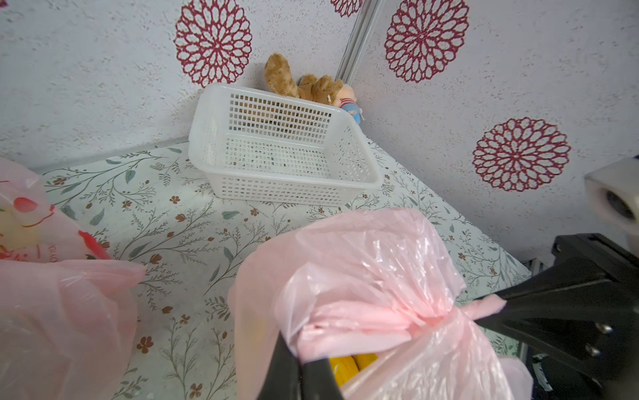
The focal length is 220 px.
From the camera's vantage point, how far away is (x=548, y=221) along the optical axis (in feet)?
1.782

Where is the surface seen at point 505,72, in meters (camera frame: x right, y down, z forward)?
(0.464, -0.269, 0.511)

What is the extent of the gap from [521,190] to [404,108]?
1.182 feet

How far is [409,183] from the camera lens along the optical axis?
62.9cm

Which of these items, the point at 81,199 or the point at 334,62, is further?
the point at 334,62

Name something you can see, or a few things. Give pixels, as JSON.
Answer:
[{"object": "yellow banana", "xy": [342, 367]}]

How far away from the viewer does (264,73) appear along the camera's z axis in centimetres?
51.7

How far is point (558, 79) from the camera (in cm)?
46.0

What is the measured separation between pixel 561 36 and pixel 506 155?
229mm

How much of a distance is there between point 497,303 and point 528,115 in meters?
0.564

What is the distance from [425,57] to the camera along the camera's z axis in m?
0.611

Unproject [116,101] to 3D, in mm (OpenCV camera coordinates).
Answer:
(-340, -164, 406)

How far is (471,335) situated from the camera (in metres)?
0.104

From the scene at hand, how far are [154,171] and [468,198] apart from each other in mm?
793

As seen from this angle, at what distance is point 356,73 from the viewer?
76.3cm

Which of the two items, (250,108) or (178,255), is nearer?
(178,255)

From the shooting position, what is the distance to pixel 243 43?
0.489 m
